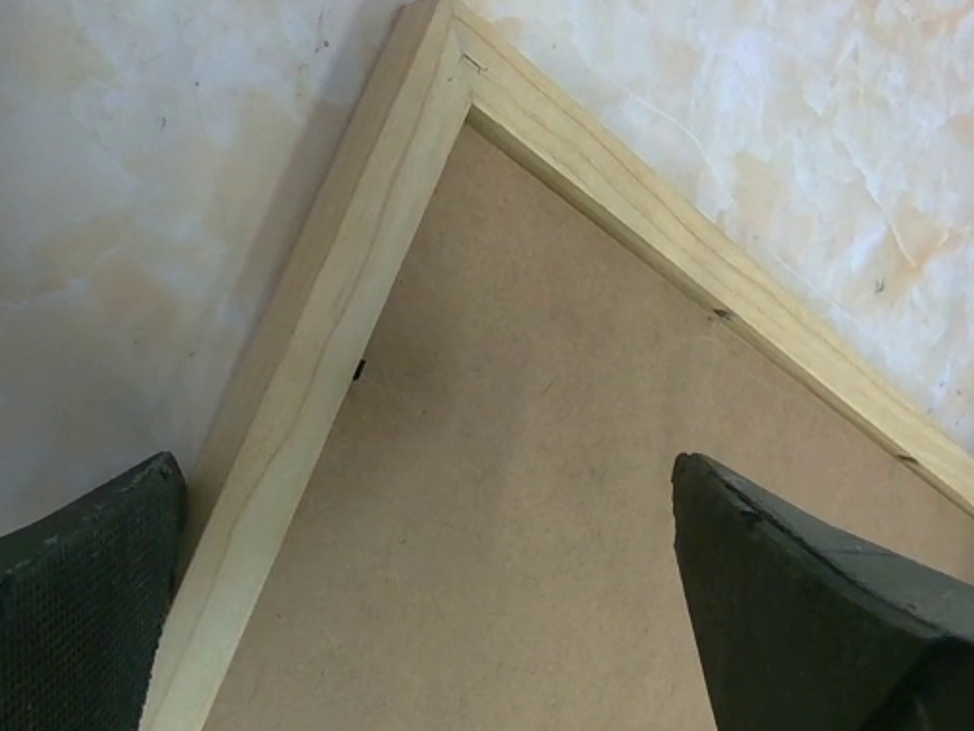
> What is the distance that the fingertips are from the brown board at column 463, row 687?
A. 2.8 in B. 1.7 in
A. 2.8 in
